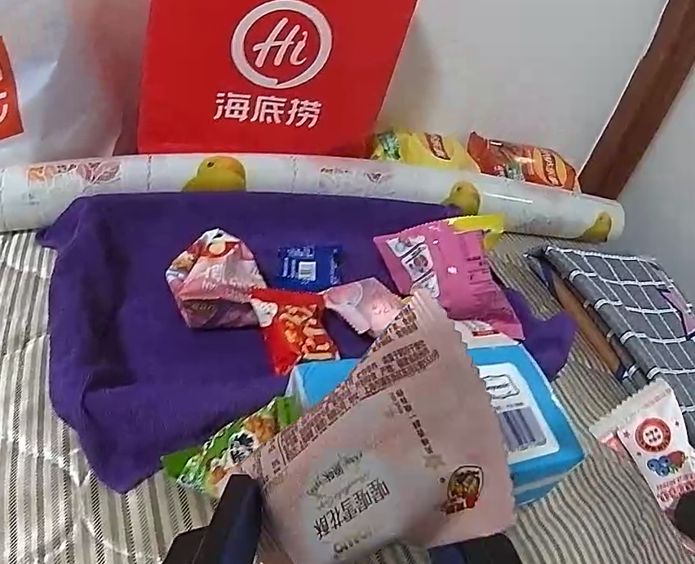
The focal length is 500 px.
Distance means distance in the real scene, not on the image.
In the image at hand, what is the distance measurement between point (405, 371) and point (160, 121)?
0.39 m

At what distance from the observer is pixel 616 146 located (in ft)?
2.35

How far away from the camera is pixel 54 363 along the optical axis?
0.23 m

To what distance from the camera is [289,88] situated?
0.43 m

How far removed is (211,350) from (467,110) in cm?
49.7

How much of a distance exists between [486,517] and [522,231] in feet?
1.76

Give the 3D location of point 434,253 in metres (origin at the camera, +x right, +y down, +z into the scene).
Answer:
(0.065, -0.022, 0.372)

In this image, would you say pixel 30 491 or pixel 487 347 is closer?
pixel 30 491

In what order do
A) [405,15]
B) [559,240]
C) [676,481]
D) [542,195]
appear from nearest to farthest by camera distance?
1. [676,481]
2. [405,15]
3. [542,195]
4. [559,240]

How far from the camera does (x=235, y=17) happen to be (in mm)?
365

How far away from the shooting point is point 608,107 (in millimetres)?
701

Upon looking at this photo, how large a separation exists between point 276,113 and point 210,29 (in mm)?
104

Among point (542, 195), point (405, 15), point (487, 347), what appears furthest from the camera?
point (542, 195)

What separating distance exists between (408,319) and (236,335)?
23.7 cm

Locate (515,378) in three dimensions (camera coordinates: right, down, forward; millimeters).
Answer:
(100, 55, 282)

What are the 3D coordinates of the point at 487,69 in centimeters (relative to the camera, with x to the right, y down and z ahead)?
(18.1, -28.5, 60.2)

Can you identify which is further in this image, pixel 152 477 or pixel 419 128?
pixel 419 128

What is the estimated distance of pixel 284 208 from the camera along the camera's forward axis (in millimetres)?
428

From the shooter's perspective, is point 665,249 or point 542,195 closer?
point 542,195

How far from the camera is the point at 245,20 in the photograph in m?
0.37

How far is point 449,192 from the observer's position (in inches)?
19.50

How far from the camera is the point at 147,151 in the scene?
0.42 meters

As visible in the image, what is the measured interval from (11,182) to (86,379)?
212 mm
